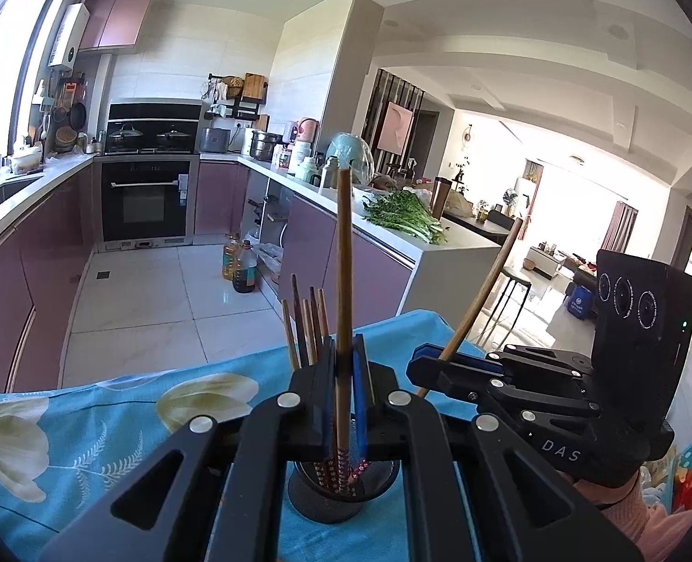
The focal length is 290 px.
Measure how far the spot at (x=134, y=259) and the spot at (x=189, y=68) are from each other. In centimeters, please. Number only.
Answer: 179
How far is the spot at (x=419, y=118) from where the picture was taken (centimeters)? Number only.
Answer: 387
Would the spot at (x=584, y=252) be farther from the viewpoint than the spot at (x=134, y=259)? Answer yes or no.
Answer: Yes.
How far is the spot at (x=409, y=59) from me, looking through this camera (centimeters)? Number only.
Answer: 236
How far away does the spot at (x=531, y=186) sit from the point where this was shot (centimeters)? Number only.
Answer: 478
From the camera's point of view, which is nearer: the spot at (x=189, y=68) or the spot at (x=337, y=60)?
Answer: spot at (x=337, y=60)
